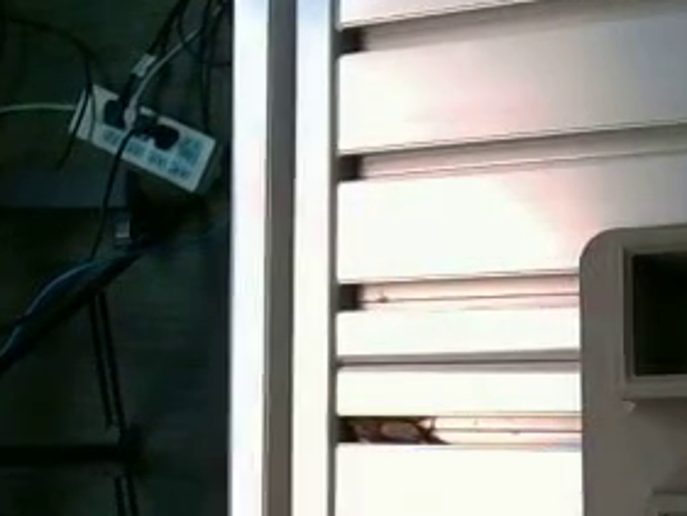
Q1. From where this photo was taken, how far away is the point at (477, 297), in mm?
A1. 277 millimeters

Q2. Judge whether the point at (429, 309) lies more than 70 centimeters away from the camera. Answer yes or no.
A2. no

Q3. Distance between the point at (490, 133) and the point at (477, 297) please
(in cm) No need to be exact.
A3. 5 centimeters

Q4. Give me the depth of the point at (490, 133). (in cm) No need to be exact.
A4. 27 centimeters

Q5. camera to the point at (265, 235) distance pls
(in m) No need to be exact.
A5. 0.30 meters

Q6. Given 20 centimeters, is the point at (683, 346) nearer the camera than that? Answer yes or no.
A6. no

